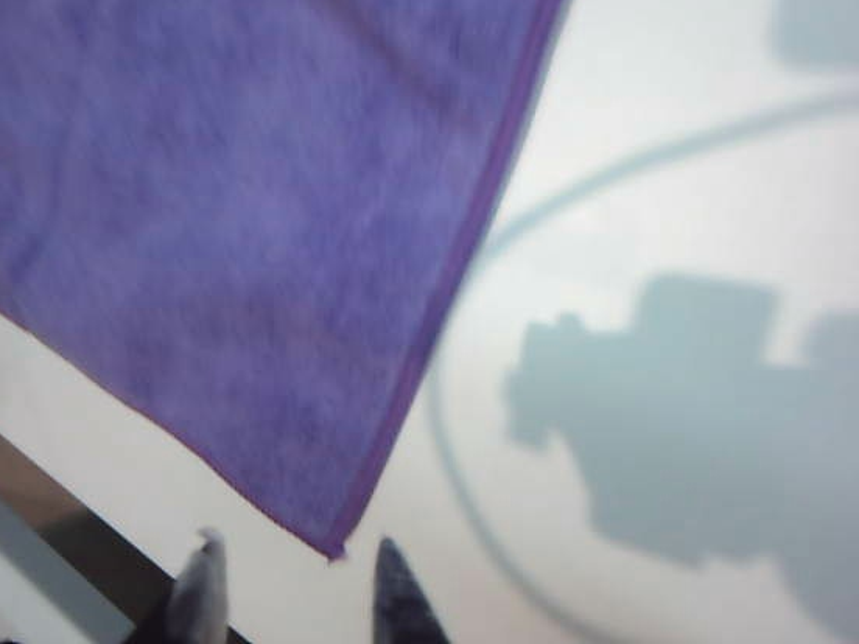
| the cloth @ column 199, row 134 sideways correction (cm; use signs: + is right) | -4 |
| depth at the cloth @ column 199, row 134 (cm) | 21 |
